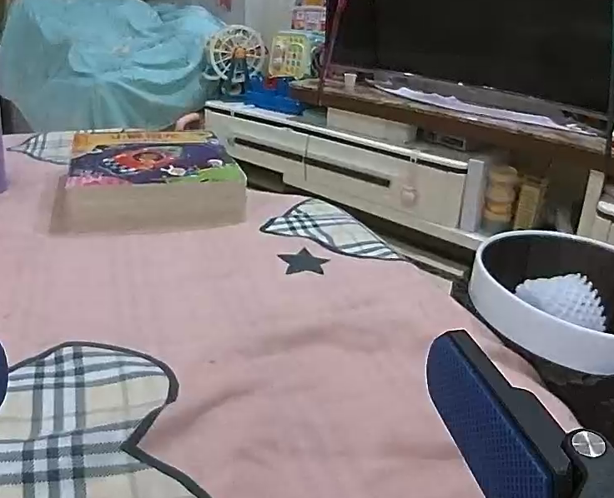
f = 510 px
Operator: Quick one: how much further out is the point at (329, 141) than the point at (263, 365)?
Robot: Around 1.41 meters.
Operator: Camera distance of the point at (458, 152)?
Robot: Around 1.54 meters.
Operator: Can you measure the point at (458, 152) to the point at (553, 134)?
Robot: Around 0.32 meters.
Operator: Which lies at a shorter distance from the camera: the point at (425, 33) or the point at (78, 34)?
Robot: The point at (425, 33).
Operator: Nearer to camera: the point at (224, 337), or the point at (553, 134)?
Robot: The point at (224, 337).
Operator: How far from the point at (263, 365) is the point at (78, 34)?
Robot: Around 2.15 meters.
